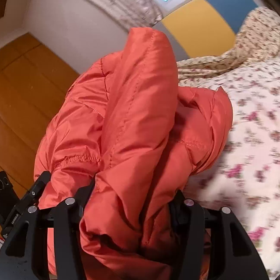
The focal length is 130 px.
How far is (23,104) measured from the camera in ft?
3.233

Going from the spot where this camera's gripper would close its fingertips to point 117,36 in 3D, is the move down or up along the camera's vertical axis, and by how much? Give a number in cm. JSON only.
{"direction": "up", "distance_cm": 107.7}

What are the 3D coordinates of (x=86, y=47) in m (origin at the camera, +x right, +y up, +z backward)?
(-0.598, 1.106, -1.193)

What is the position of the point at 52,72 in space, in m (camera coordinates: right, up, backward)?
(-1.123, 0.909, -1.281)

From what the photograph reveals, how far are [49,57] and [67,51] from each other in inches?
12.33

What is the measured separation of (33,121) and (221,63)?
1702 millimetres

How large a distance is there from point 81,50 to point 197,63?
136.4cm

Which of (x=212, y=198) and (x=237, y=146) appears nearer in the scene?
(x=212, y=198)

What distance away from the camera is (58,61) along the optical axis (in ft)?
4.458

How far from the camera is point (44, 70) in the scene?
3.976 feet

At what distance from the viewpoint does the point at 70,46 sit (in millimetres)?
1211

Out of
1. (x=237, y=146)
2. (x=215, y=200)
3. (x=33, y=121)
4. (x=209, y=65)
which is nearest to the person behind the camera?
(x=215, y=200)

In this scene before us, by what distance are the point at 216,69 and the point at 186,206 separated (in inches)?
34.01

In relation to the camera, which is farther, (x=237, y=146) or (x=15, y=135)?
(x=15, y=135)

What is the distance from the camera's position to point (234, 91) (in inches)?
14.35

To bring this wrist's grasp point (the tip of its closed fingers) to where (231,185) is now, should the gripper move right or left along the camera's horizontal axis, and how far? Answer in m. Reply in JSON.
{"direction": "right", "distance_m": 0.171}

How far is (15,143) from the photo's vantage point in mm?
871

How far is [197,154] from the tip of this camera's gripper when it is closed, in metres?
0.072

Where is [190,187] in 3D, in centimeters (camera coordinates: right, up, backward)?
(10.1, -9.3, -23.6)

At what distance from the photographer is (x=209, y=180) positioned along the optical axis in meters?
0.218

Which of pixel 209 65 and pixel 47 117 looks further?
pixel 47 117

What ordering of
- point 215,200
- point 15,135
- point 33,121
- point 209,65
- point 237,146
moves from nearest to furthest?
point 215,200, point 237,146, point 209,65, point 15,135, point 33,121

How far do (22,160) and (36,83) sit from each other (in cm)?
92.6

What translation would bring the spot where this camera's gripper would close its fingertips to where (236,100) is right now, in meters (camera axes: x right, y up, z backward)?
(0.272, 0.146, -0.145)

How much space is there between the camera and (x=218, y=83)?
451 millimetres

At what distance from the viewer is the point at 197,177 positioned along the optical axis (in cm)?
24.1

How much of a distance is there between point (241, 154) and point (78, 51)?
5.970 ft
